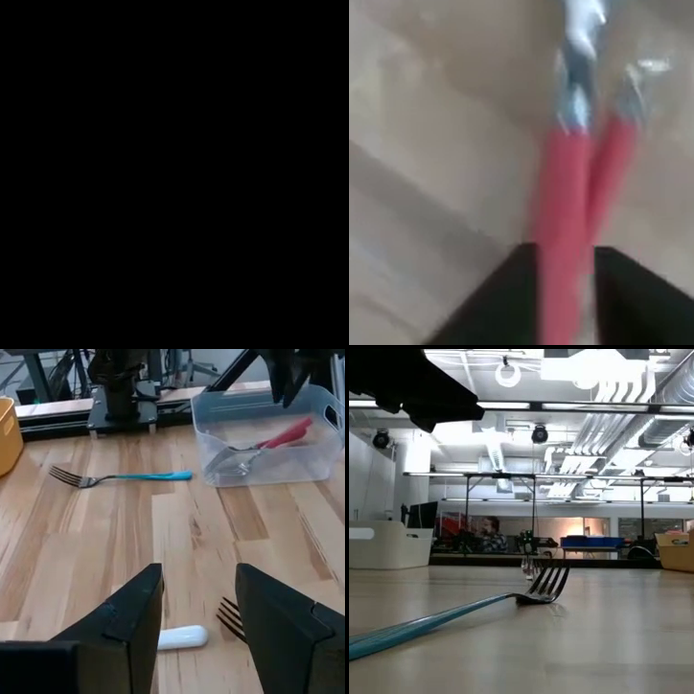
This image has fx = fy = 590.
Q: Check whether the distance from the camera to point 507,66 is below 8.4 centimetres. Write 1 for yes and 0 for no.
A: 0
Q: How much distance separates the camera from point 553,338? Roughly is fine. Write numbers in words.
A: seventeen centimetres
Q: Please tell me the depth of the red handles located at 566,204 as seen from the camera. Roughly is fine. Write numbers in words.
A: seventeen centimetres
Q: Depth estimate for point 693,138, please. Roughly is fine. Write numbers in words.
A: nineteen centimetres
